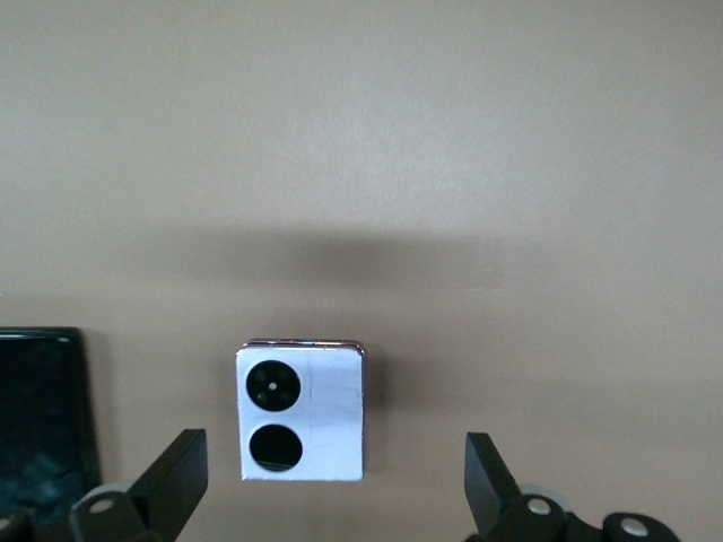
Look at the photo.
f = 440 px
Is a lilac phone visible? Yes
